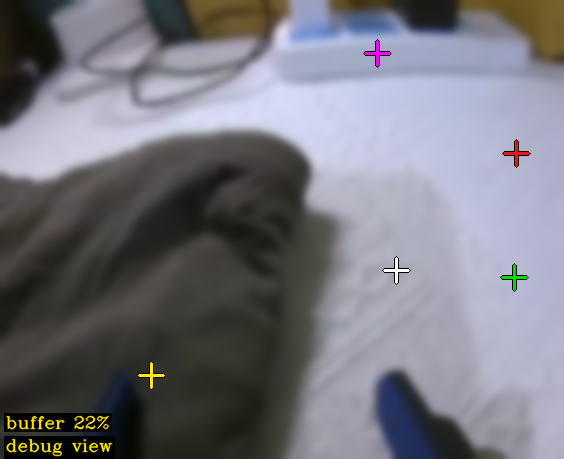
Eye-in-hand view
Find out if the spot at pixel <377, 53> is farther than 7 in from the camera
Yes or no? yes
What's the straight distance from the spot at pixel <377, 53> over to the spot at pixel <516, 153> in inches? That's roughly 4 in.
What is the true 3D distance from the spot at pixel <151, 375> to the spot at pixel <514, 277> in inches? ~5 in
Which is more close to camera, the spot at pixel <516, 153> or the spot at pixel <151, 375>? The closer one is the spot at pixel <151, 375>.
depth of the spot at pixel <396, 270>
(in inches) Around 6 in.
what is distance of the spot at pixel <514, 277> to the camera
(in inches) Close to 5 in.
